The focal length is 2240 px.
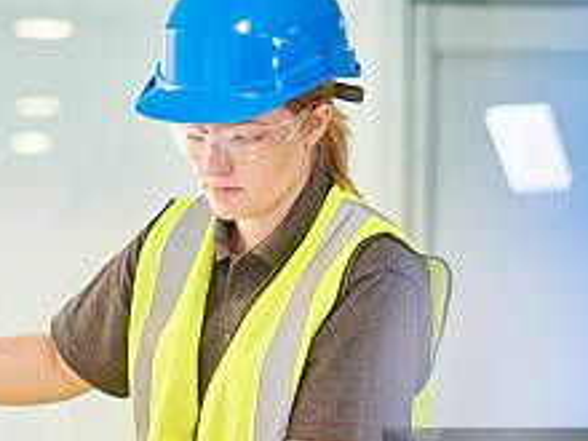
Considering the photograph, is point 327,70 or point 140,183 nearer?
point 327,70

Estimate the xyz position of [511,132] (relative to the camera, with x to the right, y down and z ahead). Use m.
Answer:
(0.31, -0.12, 3.16)

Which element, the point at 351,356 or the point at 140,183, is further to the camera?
the point at 140,183

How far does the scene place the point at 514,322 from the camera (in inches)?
124

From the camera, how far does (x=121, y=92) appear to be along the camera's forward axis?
10.5 ft

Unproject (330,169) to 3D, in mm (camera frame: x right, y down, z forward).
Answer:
(39, -55, 2431)

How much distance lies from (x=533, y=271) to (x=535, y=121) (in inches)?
8.3

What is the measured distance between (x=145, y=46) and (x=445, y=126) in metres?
0.44

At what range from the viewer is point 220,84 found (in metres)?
2.32

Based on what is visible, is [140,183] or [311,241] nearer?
[311,241]

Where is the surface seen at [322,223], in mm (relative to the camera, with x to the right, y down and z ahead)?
(30, 3, 2363)

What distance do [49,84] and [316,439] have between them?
118 cm

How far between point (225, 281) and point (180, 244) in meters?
0.11

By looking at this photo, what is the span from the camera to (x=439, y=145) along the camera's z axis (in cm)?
315

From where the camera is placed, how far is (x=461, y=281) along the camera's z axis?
3.14 meters

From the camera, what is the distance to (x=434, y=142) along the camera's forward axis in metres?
3.15

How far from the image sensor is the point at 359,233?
2.34 meters

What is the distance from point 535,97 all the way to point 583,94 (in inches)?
2.7

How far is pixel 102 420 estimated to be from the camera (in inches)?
124

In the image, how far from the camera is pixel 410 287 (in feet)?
7.67

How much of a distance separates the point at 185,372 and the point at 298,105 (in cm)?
31
